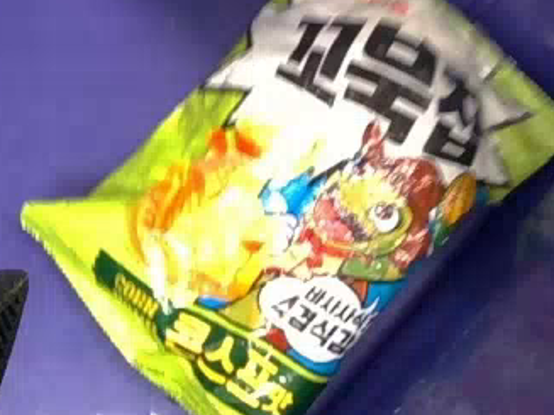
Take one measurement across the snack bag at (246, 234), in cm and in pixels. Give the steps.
Actual size ~ 23.2 cm
Opposite edges: (129, 359), (456, 13)
Apparent size = sqrt((456 - 129)**2 + (359 - 13)**2) = 476 px
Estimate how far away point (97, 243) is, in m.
0.30
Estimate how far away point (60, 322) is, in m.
0.33
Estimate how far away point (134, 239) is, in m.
0.29
